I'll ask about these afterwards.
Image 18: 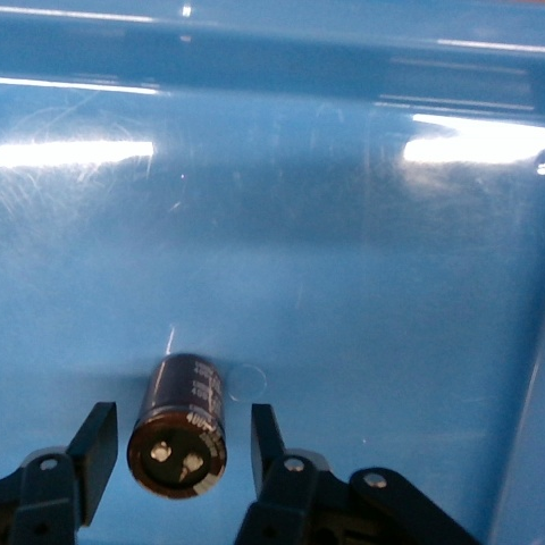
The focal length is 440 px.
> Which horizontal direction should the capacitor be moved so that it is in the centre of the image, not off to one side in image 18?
Right.
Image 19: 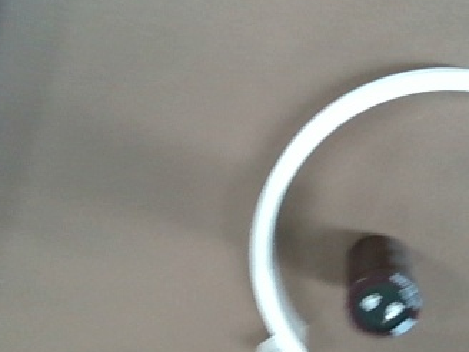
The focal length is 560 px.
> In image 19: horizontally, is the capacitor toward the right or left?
Right.
